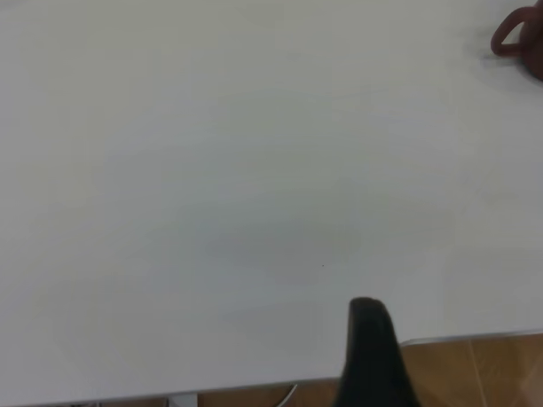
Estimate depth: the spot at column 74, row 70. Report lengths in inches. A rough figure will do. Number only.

24

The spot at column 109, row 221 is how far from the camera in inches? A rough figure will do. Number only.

20

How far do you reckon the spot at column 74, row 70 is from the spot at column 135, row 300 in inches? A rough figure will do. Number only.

11

